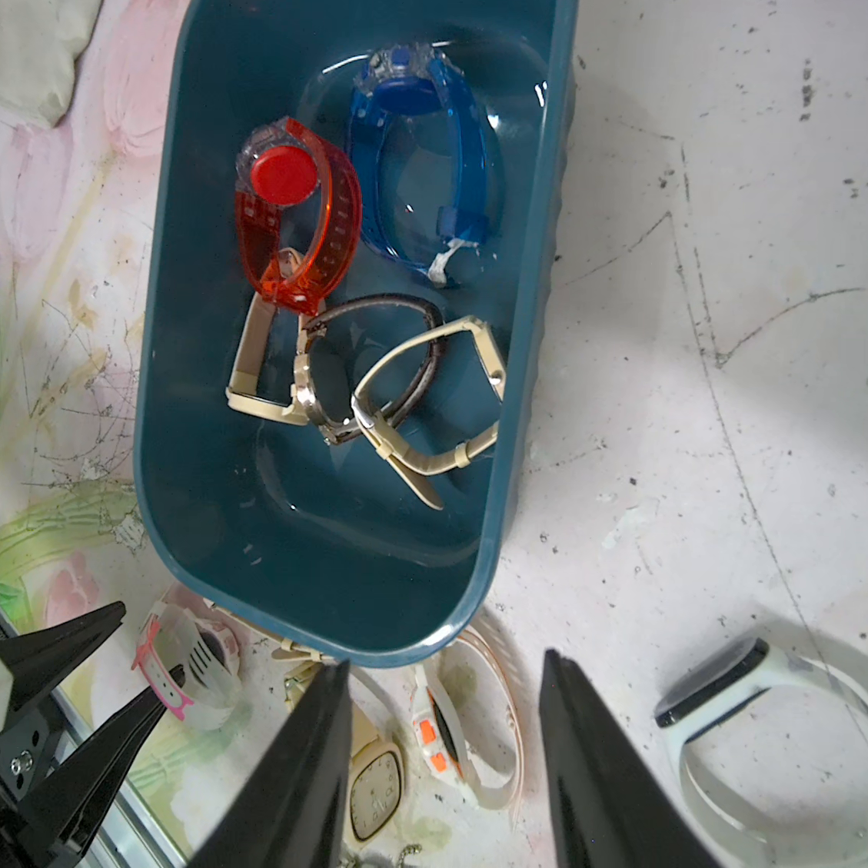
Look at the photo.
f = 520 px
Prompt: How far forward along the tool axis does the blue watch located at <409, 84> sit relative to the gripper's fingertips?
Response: 17.1 cm

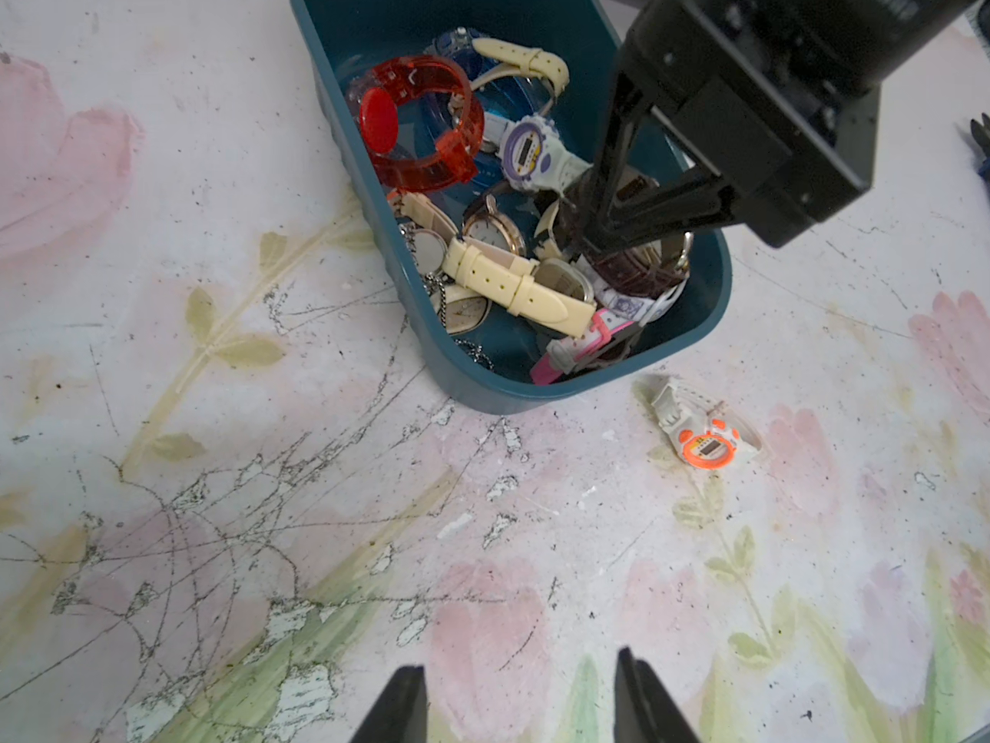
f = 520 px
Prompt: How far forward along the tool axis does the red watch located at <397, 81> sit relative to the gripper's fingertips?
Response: 25.2 cm

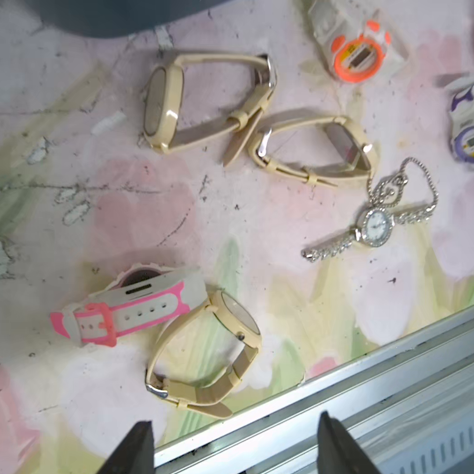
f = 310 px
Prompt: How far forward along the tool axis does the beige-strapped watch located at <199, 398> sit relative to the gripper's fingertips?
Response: 6.5 cm

